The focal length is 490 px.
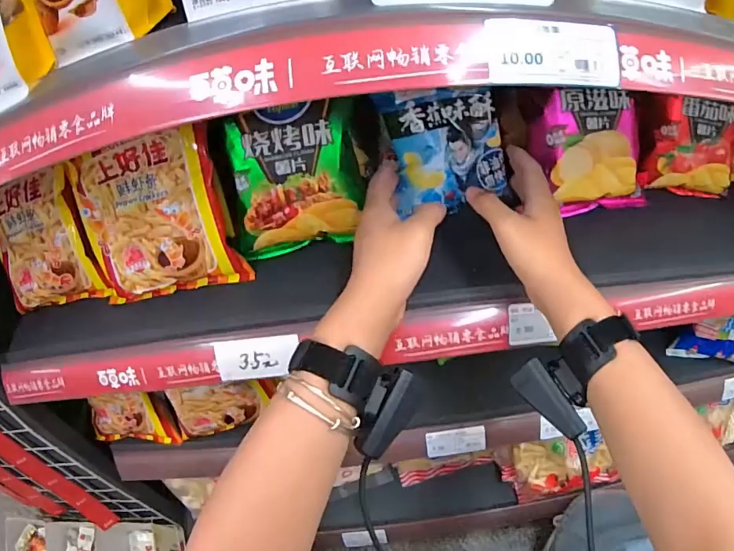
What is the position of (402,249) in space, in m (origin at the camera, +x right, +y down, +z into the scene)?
(0.024, -0.017, 0.333)

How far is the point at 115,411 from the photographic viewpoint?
60.1cm

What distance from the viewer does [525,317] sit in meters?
0.414

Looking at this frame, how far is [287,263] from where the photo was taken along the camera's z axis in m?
0.497

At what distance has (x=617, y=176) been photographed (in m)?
0.456

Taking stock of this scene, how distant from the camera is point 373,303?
321 mm

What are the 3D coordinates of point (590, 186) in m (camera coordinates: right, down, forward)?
(0.228, -0.097, 0.460)

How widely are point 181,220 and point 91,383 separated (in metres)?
0.195

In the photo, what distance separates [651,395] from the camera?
26.1 cm

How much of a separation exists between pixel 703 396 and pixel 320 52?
0.852 m

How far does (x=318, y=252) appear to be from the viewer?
1.614ft

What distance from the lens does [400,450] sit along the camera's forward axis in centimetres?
61.0

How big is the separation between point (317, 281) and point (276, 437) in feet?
0.801

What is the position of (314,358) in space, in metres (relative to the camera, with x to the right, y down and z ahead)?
(-0.033, 0.051, 0.301)

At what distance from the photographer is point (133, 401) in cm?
59.2
